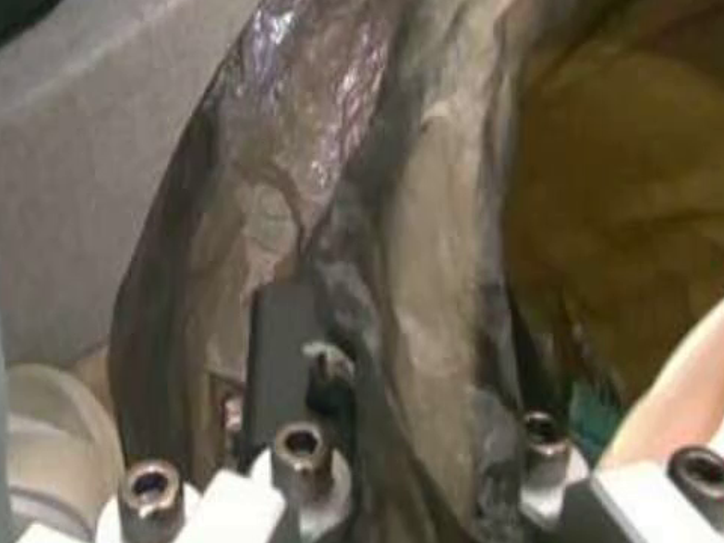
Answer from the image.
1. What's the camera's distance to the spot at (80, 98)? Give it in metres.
0.406 metres.
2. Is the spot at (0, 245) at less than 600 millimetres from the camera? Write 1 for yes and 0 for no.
1
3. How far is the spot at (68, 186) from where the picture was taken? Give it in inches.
16.8 inches.
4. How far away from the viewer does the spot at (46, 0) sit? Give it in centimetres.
38.9 centimetres.
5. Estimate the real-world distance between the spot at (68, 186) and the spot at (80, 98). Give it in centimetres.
4.5 centimetres.
